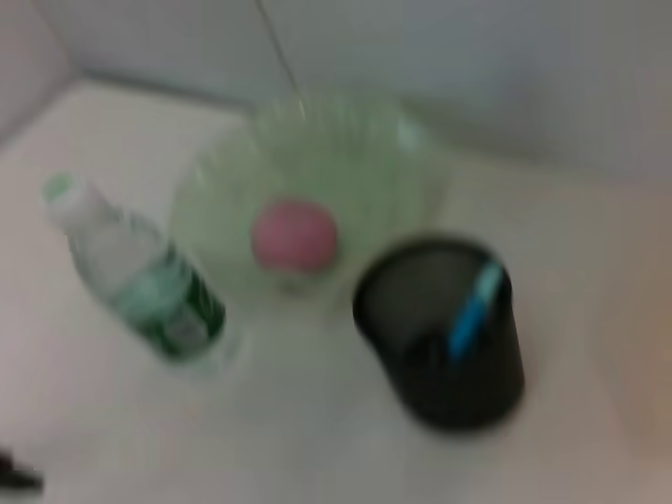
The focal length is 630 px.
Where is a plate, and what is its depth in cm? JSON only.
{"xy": [398, 156], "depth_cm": 50.7}
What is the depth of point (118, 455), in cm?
44.6
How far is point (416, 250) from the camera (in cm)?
35.5
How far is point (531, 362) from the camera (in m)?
0.398
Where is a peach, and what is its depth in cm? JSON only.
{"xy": [295, 235], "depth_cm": 45.8}
